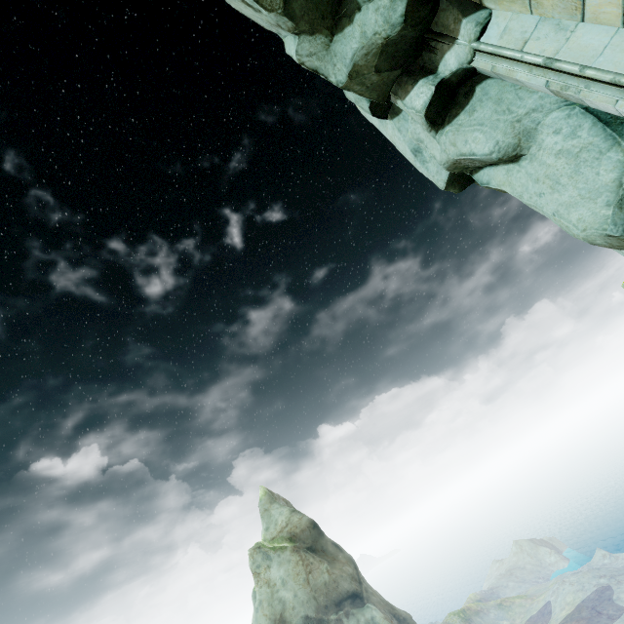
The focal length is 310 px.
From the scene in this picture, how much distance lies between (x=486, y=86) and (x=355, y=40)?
2480mm

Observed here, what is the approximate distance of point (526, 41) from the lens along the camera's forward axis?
4301 mm

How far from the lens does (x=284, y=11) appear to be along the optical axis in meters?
5.67

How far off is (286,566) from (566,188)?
43.9m

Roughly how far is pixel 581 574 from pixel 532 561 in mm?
31039

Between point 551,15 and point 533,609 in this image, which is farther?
point 533,609

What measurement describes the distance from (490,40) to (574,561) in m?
108

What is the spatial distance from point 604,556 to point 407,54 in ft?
288

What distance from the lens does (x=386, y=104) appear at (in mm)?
7840

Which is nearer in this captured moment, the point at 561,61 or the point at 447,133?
the point at 561,61

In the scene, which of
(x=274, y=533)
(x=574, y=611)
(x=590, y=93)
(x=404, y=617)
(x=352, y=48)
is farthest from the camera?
(x=574, y=611)

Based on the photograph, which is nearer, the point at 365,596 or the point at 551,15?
the point at 551,15

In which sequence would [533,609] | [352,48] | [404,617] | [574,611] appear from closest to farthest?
[352,48]
[404,617]
[574,611]
[533,609]

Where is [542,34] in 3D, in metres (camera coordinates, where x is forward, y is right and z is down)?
(4.14, 3.06, -3.68)

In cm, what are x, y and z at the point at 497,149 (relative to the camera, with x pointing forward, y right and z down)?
(557, 332, -290)

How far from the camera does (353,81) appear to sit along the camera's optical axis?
247 inches

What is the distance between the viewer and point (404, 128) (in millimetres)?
7898

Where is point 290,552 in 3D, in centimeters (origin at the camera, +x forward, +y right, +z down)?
(3650, -257, 2812)

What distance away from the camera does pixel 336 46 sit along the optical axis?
5969 millimetres

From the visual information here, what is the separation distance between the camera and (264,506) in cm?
4231

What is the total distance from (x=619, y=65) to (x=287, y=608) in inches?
1775

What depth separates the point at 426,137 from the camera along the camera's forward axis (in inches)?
266

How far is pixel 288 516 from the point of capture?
40312mm
